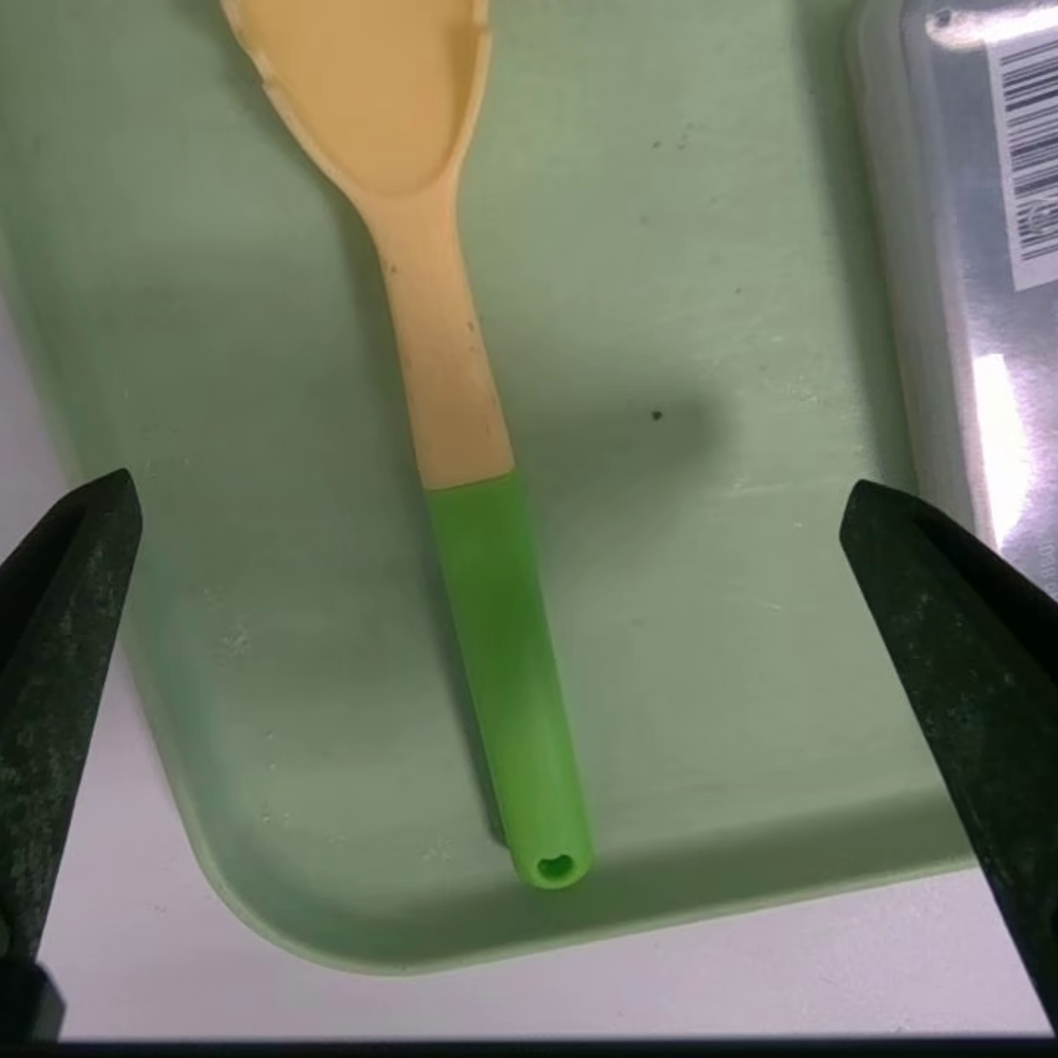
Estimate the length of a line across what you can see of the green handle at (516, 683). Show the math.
Real size ≈ 1.4 cm
Edge pixels: (470, 694), (555, 675)
Apparent size = sqrt((555 - 470)^2 + (694 - 675)^2) = 87 px
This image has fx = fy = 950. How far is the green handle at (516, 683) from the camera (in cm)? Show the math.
Distance from the camera = focal length * real size / apparent size = 950 * 1.4 / 87 = 15.3 cm
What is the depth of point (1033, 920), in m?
0.086
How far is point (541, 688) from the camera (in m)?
0.151
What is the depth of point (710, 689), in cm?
16.4
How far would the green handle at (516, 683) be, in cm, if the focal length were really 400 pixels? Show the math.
Distance from the camera = focal length * real size / apparent size = 400 * 1.4 / 87 = 6.4 cm
